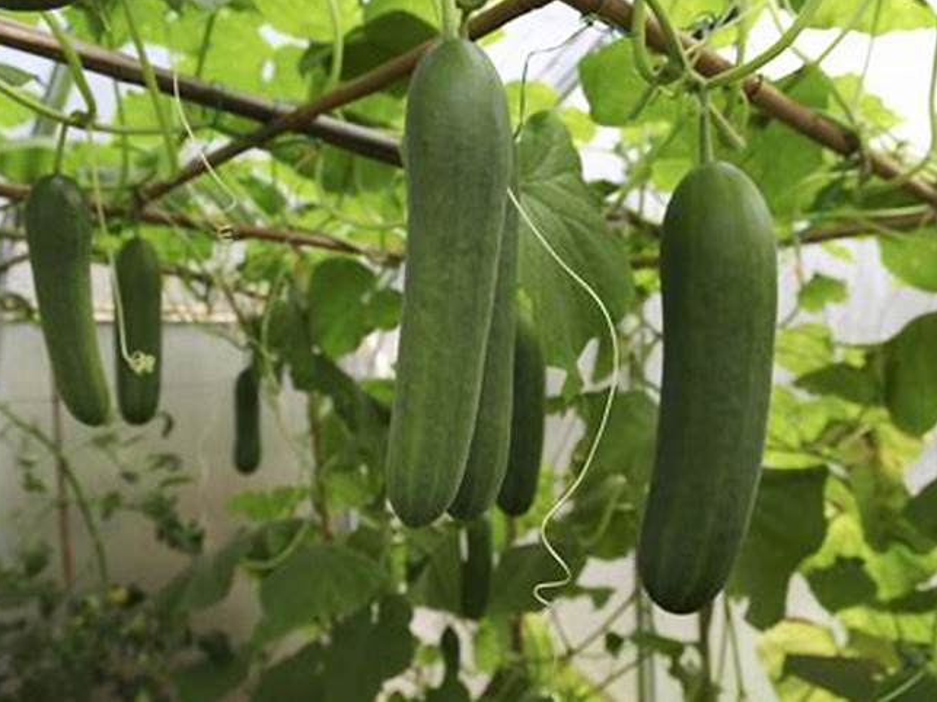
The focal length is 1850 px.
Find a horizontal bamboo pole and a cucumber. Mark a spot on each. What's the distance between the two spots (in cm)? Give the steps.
Horizontal bamboo pole: pixel (350, 91), depth: about 105.3 cm
Cucumber: pixel (448, 271), depth: about 71.7 cm
Gap in the image plane: about 12.4 cm
Depth gap = 105.3 - 71.7 = 33.6 cm
Distance = sqrt(gap in the image plane^2 + depth gap^2) = sqrt(12.4^2 + 33.6^2) = 35.8 cm
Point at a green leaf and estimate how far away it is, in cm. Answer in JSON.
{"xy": [569, 241], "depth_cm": 96.1}
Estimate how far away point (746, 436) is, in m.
0.79
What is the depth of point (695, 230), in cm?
81.1
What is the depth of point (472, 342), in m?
0.72
